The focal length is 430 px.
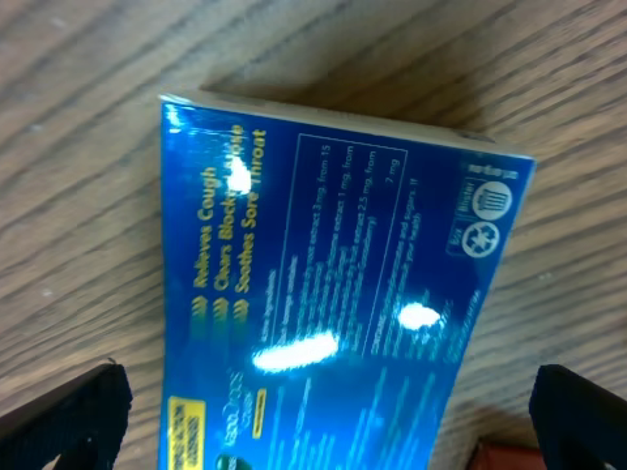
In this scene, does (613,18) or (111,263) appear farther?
(111,263)

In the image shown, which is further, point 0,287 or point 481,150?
point 0,287

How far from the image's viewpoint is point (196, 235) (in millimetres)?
97

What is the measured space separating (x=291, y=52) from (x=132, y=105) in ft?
0.150

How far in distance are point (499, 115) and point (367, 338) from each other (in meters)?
0.070

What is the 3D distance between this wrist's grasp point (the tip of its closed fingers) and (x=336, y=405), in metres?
0.025

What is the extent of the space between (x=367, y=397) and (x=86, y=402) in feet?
0.224

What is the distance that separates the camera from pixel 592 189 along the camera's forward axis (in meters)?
0.121

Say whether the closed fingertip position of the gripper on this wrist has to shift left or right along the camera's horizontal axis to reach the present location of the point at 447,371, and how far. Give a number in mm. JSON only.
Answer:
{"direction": "right", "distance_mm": 34}

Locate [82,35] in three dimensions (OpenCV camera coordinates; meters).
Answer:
(-0.059, -0.051, 0.109)

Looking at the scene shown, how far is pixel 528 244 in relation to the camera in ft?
0.421

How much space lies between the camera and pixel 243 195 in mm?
94

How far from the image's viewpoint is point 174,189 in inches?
3.69

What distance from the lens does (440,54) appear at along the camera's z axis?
109 millimetres

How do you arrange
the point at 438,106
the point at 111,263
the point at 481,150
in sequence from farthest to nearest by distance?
the point at 111,263 > the point at 438,106 > the point at 481,150

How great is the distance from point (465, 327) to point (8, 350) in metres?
0.152

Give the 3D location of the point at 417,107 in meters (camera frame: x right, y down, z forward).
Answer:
(0.028, -0.035, 0.114)

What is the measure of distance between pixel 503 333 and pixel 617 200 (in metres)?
0.054

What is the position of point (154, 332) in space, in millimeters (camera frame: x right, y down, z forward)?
(-54, 33, 144)

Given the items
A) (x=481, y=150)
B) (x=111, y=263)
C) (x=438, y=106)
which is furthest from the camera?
(x=111, y=263)

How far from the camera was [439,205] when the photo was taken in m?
0.095

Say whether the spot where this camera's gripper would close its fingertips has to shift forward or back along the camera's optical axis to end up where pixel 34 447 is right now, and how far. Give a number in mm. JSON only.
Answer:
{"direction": "back", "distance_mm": 26}

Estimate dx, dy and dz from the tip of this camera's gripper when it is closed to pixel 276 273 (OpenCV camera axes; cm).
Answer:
(-1.1, -2.5, 0.6)

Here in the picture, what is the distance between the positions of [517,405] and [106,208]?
156 millimetres

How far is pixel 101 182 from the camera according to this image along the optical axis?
12.4 centimetres

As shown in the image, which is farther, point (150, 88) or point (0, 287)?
point (0, 287)

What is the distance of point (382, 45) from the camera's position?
108 millimetres
